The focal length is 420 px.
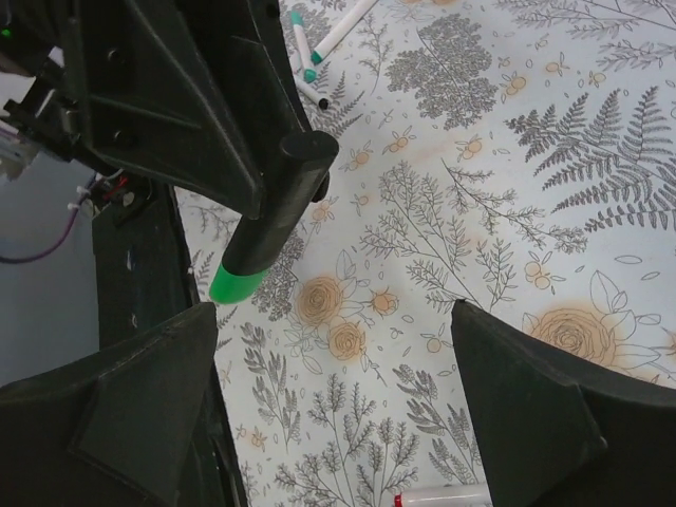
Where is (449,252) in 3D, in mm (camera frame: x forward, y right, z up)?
(284, 76, 4)

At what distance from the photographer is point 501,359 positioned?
0.104 meters

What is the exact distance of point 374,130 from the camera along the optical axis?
1.183 feet

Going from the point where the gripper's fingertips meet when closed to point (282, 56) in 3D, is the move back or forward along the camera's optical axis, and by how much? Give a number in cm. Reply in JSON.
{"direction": "forward", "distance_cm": 1.9}

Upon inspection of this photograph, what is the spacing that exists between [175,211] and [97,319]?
14.6 centimetres

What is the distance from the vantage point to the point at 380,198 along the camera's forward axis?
0.330 m

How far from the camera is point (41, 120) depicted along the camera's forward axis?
43.2cm

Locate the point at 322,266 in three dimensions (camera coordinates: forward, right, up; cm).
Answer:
(33.1, -1.3, -0.7)

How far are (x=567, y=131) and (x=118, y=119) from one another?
26.7 cm

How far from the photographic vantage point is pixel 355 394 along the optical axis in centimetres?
27.8

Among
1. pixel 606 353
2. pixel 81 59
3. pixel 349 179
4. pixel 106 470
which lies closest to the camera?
pixel 106 470

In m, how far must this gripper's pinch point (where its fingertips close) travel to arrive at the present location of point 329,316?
0.164

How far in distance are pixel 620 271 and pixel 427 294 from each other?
0.365ft

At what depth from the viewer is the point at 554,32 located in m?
0.310

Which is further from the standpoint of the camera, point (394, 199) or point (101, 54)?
point (394, 199)

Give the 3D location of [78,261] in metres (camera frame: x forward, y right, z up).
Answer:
(0.525, -0.331, -0.004)

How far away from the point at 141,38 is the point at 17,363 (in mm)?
527

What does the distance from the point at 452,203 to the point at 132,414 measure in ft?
0.834

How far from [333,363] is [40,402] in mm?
242

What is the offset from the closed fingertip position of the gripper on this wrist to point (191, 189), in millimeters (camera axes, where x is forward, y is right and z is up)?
(7, -54, 45)

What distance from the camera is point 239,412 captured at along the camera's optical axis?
1.040 ft

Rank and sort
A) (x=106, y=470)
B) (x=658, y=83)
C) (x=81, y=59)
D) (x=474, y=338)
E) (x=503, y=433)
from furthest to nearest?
(x=658, y=83), (x=81, y=59), (x=474, y=338), (x=503, y=433), (x=106, y=470)

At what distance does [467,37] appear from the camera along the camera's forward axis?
13.79 inches

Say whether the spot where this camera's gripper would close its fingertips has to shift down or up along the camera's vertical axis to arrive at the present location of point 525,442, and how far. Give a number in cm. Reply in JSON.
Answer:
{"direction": "down", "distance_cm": 2.1}

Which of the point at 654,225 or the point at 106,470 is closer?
the point at 106,470

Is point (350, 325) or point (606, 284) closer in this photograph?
point (606, 284)

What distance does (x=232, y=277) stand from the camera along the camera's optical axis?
0.180m
